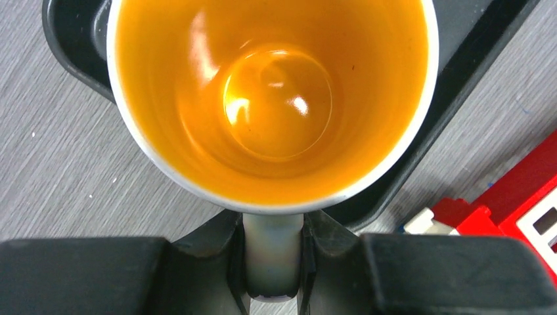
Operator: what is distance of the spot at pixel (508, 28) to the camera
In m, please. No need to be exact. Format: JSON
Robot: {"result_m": 0.17}
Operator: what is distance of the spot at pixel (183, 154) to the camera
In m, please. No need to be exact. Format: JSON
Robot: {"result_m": 0.09}
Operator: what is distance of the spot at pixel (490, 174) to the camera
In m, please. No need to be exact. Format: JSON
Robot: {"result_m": 0.20}
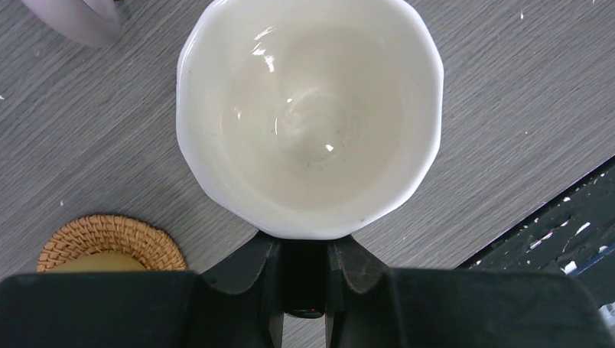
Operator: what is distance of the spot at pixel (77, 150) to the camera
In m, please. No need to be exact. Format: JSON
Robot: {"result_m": 0.21}
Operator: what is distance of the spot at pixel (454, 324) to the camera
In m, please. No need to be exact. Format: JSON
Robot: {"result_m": 0.03}
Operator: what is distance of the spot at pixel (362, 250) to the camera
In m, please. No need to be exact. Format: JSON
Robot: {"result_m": 0.10}
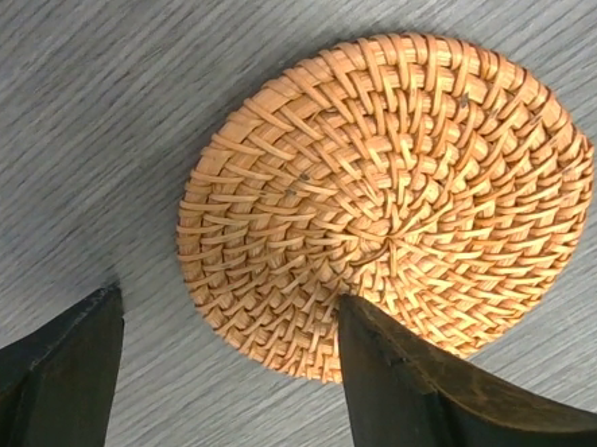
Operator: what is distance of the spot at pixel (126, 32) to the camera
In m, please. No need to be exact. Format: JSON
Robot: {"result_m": 0.11}
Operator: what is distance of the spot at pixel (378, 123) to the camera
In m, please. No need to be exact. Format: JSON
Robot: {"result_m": 0.13}
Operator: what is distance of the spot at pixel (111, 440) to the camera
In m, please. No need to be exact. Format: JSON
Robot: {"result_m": 0.17}
